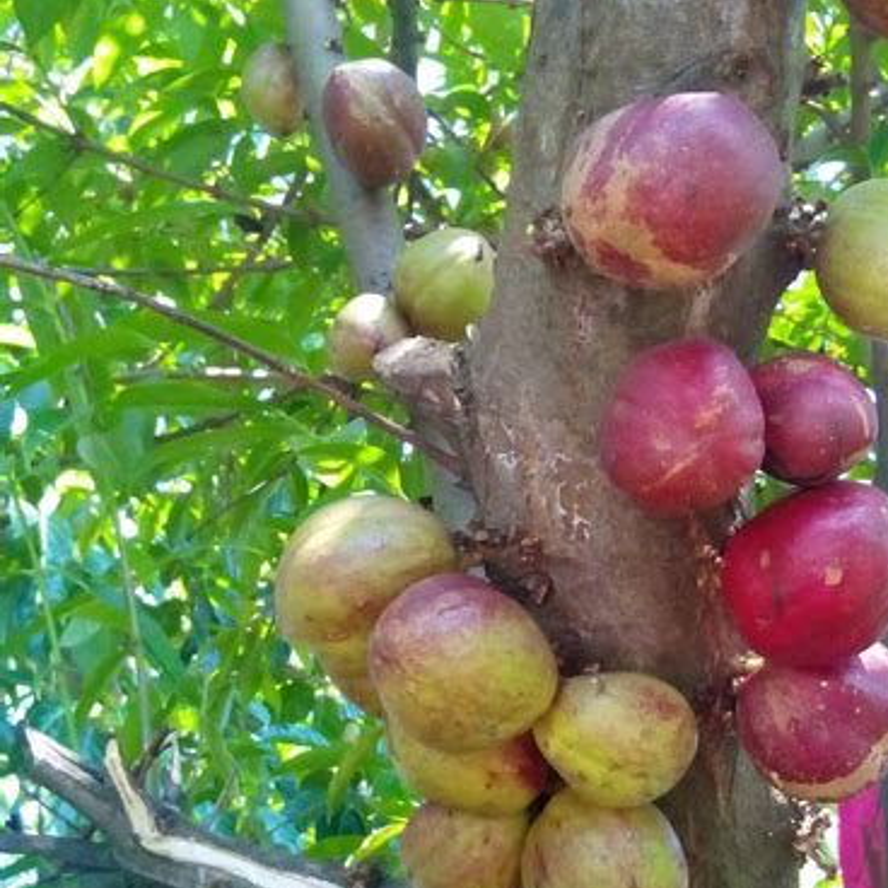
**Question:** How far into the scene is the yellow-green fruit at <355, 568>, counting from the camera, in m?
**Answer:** Approximately 0.808 m

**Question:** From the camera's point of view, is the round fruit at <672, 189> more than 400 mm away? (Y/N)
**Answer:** Y

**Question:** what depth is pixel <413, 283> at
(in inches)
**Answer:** Approximately 38.2 in

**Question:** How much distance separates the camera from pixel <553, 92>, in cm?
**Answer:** Approximately 80.2 cm

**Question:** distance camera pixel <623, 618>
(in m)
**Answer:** Approximately 0.799 m

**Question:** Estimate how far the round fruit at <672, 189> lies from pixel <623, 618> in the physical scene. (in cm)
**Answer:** Approximately 13.6 cm

